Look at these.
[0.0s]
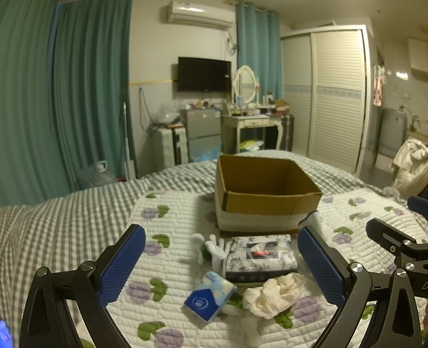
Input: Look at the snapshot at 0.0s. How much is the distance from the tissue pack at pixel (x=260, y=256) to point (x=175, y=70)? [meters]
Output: 2.18 meters
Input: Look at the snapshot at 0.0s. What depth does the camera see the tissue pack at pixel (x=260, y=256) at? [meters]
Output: 0.26 meters
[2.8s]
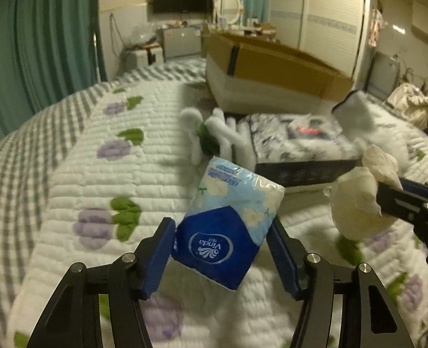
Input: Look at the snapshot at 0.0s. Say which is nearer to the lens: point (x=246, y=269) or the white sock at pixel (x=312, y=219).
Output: Point (x=246, y=269)
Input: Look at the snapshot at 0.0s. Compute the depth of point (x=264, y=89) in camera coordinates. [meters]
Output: 2.48 meters
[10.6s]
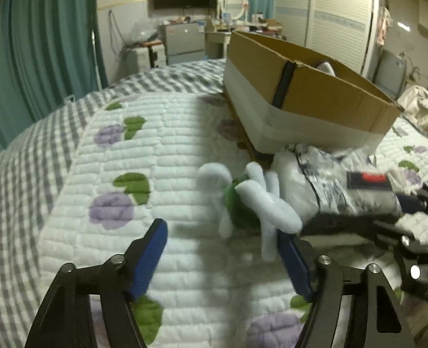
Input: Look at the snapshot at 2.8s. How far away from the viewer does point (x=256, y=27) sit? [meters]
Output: 1.76 meters
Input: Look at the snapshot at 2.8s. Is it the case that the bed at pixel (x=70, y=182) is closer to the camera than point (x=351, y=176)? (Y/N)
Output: N
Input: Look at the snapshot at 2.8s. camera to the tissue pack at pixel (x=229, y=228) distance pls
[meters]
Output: 0.10 meters
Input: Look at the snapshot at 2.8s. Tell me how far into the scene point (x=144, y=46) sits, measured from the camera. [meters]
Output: 1.25 meters
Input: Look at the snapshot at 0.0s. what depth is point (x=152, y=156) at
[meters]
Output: 2.12 meters
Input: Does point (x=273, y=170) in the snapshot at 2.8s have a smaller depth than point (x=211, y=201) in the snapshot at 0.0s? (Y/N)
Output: Y
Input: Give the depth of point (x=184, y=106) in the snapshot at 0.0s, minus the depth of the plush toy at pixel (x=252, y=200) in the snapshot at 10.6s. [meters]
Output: 1.86 meters
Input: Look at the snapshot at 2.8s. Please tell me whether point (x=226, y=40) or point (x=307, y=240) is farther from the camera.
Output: Point (x=226, y=40)
